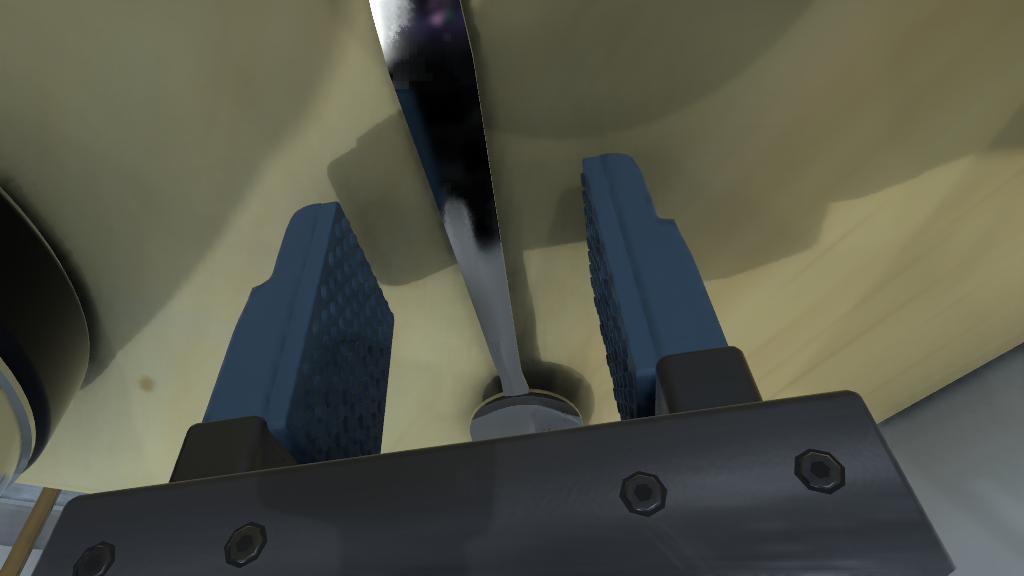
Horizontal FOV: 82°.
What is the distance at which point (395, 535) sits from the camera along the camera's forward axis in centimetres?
6.2

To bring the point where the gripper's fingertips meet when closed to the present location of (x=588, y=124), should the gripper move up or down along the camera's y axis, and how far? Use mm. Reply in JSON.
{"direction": "up", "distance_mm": 25}

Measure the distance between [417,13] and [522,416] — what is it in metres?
0.135

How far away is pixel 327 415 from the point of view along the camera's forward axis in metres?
0.098

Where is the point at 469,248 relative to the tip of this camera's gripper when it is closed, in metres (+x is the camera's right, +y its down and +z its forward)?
(-0.002, 0.000, 0.003)

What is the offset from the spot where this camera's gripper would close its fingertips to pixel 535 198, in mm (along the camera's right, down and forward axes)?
(13, -11, 3)

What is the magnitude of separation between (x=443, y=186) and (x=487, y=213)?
11mm

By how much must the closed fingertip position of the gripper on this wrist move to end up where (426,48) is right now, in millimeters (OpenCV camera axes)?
(-7, -33, -27)

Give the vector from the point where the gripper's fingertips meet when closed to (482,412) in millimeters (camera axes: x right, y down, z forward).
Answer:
(-2, 48, 54)

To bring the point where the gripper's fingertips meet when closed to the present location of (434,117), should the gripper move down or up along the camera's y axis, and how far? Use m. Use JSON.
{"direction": "up", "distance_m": 0.024}

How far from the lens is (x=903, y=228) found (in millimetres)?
147

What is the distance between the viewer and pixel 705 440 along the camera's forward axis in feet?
0.209

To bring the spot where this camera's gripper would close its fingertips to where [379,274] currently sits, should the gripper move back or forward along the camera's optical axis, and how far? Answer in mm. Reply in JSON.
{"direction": "forward", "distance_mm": 18}

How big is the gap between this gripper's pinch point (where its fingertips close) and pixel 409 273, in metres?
0.027

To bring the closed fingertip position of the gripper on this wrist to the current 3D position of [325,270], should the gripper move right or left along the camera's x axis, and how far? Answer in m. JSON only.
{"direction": "left", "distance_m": 0.026}

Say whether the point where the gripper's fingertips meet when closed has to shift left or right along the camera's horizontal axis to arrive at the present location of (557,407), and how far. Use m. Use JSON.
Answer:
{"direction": "right", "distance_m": 0.022}

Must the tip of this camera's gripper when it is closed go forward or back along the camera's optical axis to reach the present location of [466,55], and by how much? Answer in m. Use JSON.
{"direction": "back", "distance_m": 0.025}

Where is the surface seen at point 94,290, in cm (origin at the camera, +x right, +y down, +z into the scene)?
(-10.5, 0.1, 14.8)

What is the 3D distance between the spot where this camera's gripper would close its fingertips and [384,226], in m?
0.024
